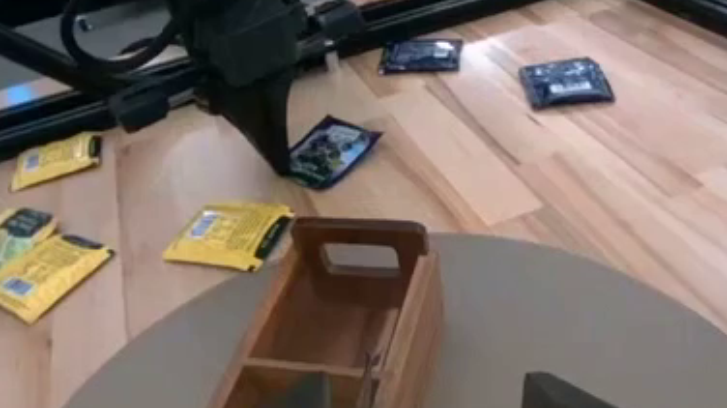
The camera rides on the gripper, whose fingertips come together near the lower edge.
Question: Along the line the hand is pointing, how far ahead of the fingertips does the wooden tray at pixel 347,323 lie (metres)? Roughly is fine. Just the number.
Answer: 0.22

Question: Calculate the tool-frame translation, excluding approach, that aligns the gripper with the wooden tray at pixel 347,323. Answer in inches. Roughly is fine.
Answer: 1 left; 3 down

